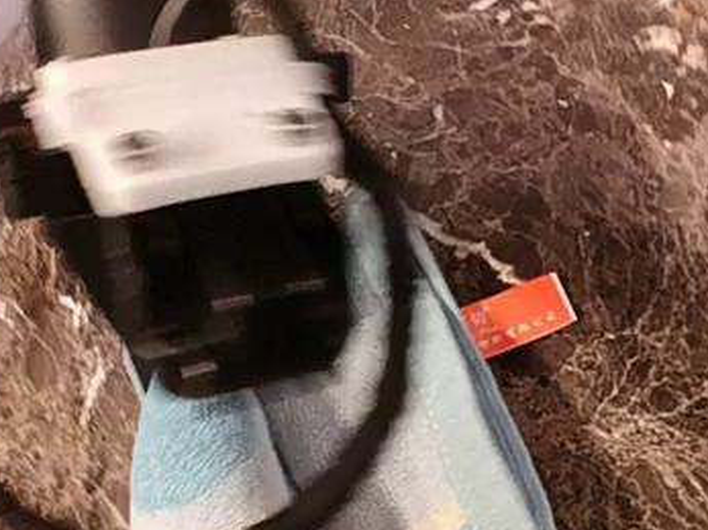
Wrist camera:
Operator: what's the real distance the point at (604, 512) to the point at (582, 68)
Use centimetres.
Robot: 14.3 cm
Operator: Where along the depth axis is the point at (582, 68), counting from the camera, in centimetres?
Robot: 22.1 cm
Operator: i need the depth for the point at (392, 325)
Use centimetres.
Robot: 10.5 cm
Operator: depth of the point at (517, 149)
Use centimetres.
Robot: 22.0 cm
